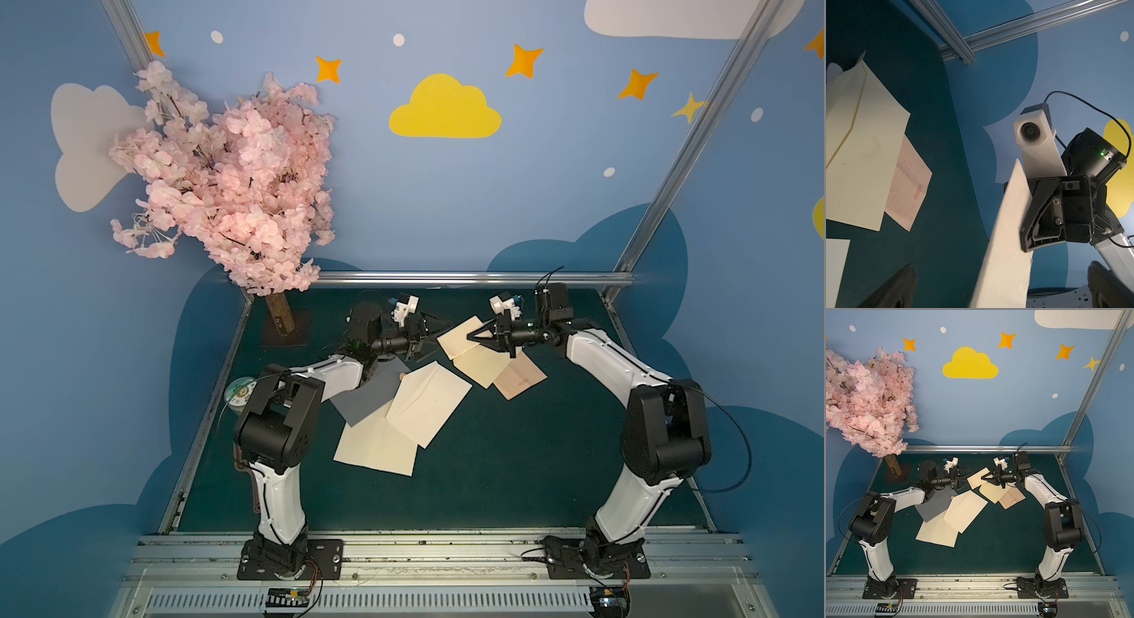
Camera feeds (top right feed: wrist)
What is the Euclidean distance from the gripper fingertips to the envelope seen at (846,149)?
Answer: 244 mm
